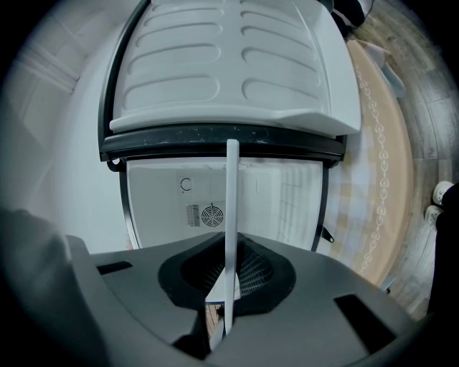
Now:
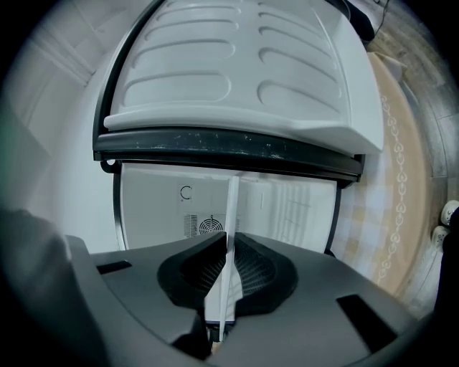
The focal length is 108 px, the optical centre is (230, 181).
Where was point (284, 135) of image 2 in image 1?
[266, 124]
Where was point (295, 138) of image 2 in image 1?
[276, 126]
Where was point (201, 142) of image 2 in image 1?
[199, 135]
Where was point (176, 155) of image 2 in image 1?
[179, 147]
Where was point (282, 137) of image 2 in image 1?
[265, 126]
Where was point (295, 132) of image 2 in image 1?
[277, 121]
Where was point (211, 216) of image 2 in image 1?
[211, 204]
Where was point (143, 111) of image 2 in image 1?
[147, 113]
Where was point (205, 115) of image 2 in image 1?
[201, 113]
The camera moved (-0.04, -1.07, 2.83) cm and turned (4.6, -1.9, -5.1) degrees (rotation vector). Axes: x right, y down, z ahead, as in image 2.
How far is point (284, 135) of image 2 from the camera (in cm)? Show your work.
In image 1: (266, 124)
Lens distortion: too large to triangulate
Depth ≈ 10.8 cm
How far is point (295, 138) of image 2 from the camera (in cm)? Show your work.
In image 1: (276, 126)
Lens distortion: too large to triangulate
Depth ≈ 11.1 cm
